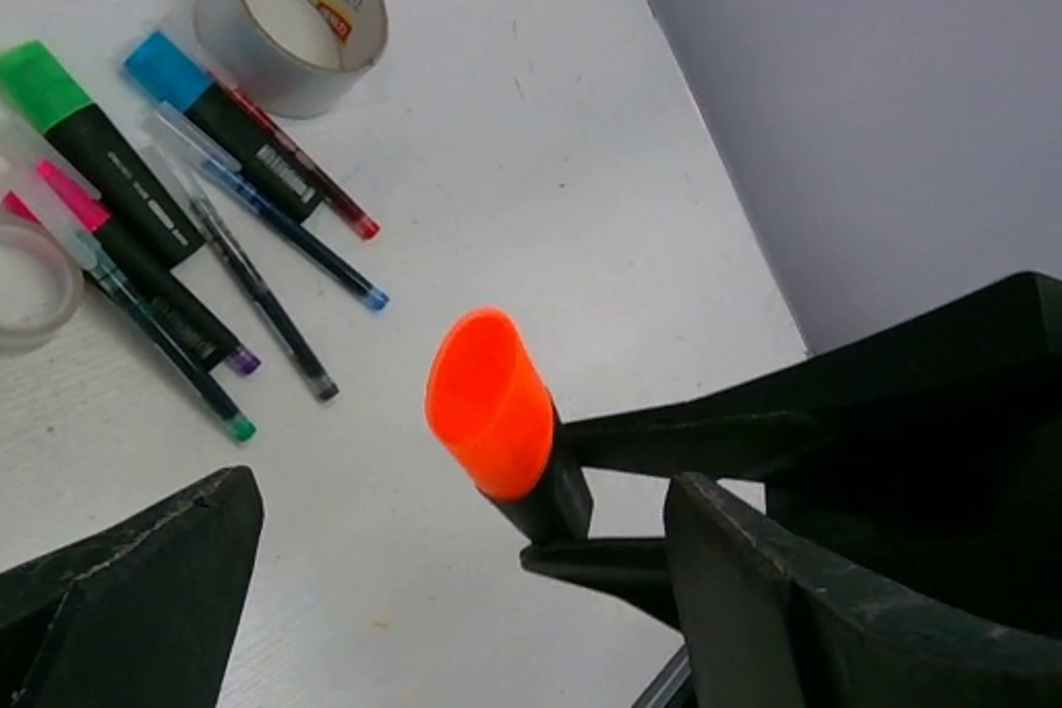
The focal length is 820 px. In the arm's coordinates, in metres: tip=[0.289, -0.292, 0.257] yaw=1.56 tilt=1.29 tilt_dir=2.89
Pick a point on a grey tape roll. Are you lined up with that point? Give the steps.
Grey tape roll: pixel (288, 7)
Where the gripper would land if it went straight down: (458, 488)
Offset right in the image ≈ 0.046 m, ignoring height (the point only appears left of the landing spot because of the viewpoint)
Offset up in the image ≈ 0.301 m
Image right, in the arm's axes = (cos(yaw), sin(yaw)) = (cos(1.56), sin(1.56)) = (0.011, 1.000)
Image up, in the arm's axes = (-sin(yaw), cos(yaw)) = (-1.000, 0.011)
Move = offset right × image right + offset up × image up = 0.046 × (0.011, 1.000) + 0.301 × (-1.000, 0.011) = (-0.300, 0.049) m
New position = tip + move = (0.289, -0.292) + (-0.300, 0.049) = (-0.011, -0.243) m
Distance to move = √((-0.300)² + 0.049²) = 0.304 m
Lined up (within 0.02 m)? 0.304 ≥ 0.02, so no
